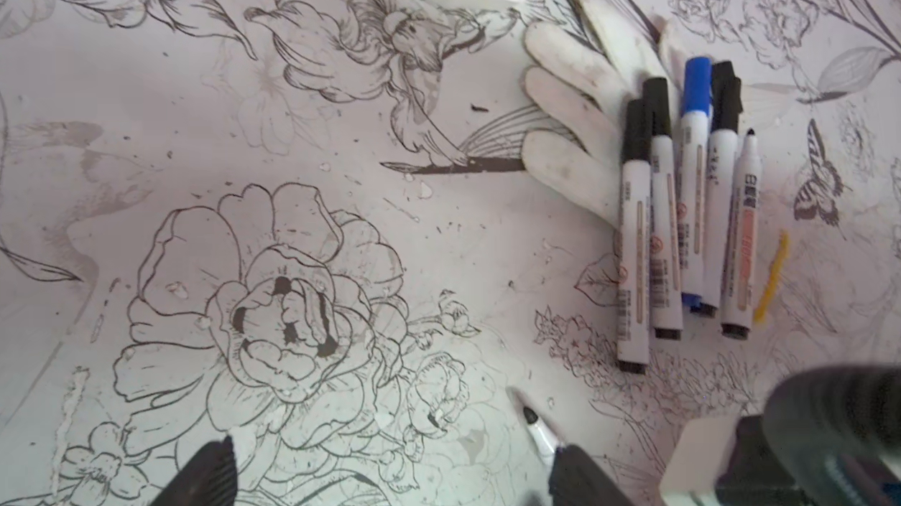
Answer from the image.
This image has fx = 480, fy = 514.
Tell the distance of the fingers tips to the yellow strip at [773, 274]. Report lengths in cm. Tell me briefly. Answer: Roughly 31.2 centimetres.
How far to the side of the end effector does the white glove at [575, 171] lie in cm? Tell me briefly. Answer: About 9.4 centimetres right.
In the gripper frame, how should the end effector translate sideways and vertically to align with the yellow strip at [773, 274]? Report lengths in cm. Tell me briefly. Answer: It's 23.6 centimetres right and 8.8 centimetres down.
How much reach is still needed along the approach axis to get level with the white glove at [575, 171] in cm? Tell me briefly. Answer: The white glove at [575, 171] is 17.1 centimetres ahead.
